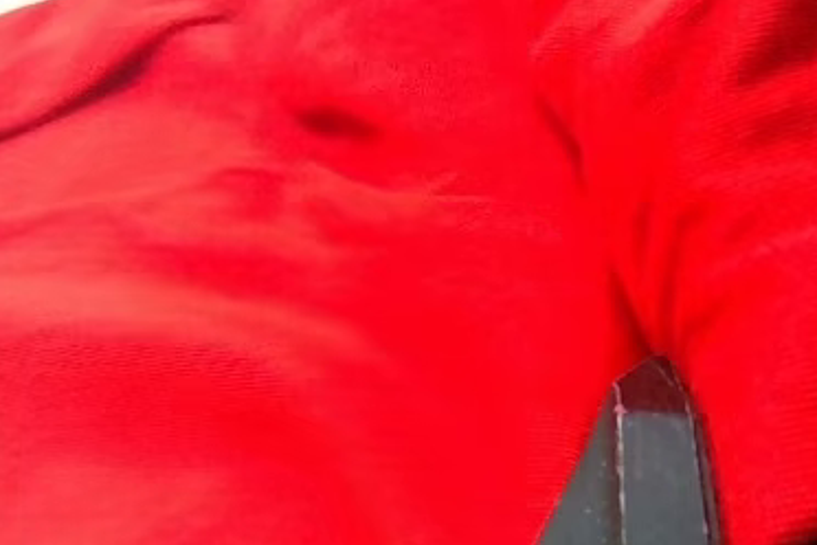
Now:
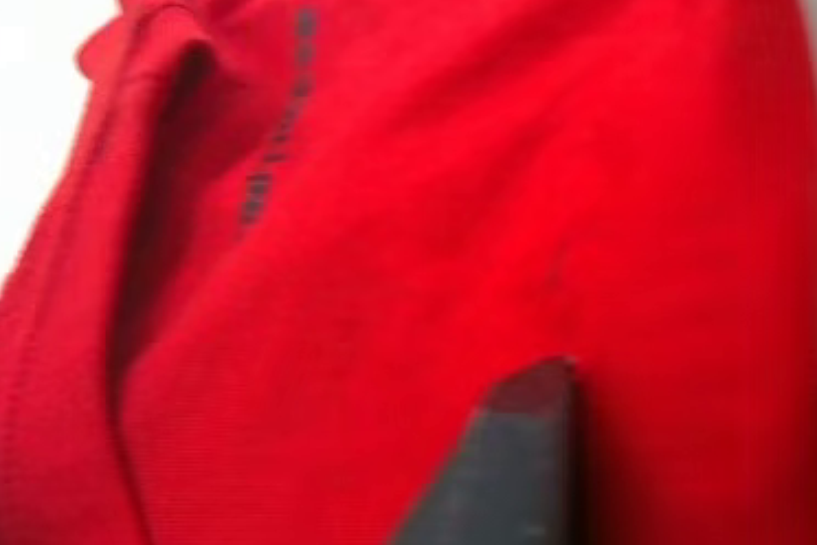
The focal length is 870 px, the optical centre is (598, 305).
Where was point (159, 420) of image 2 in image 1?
out of view
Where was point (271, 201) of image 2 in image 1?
out of view
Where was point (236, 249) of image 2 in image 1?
out of view
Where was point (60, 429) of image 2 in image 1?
out of view
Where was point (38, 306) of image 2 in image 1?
out of view
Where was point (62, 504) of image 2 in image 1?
out of view
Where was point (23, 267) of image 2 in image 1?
out of view
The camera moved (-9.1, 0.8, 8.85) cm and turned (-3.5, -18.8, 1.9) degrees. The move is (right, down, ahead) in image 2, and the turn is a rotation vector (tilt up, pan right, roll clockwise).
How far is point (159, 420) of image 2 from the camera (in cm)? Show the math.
In image 1: out of view, so can't triangulate
Depth ~ 14.2 cm
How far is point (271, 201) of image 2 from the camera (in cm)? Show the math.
In image 1: out of view, so can't triangulate
Depth ~ 16.4 cm
